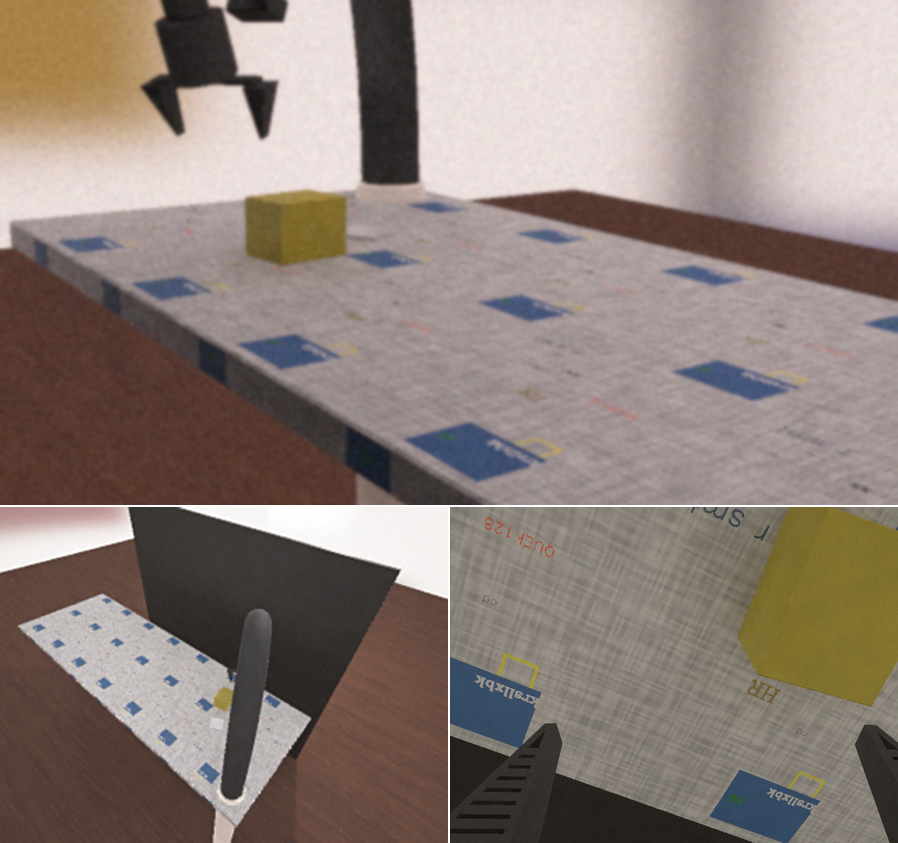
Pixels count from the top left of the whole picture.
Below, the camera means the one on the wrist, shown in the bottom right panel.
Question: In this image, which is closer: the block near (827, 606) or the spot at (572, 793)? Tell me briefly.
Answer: The block near (827, 606), it seems.

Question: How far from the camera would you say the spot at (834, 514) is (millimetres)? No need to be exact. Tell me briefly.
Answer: I'd estimate 151 mm.

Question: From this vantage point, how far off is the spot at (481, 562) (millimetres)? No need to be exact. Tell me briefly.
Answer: Close to 211 mm.

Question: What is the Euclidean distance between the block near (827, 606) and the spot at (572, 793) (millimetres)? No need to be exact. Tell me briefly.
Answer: Roughly 654 mm.

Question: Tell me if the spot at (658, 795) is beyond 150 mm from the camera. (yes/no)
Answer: yes

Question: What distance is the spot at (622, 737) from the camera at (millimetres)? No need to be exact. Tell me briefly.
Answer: Approximately 257 mm.

